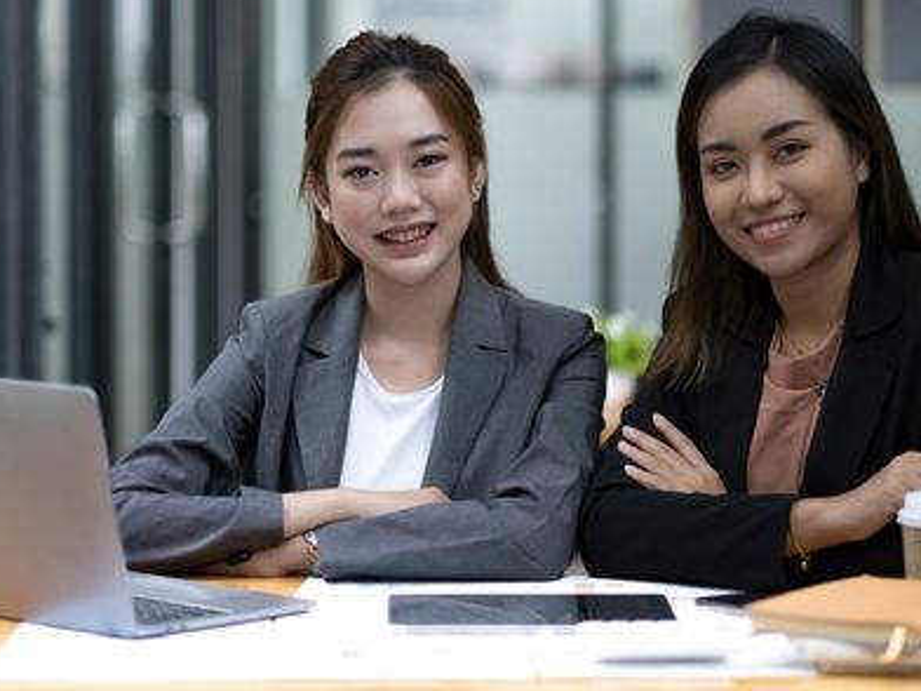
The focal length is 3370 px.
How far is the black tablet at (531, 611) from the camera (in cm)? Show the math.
Endpoints: (387, 609), (672, 609)
Real size ~ 24.5 cm
Size in the image = 672 - 387 = 285 px
Depth = focal length * real size / size in the image = 3370 * 24.5 / 285 = 289.7 cm
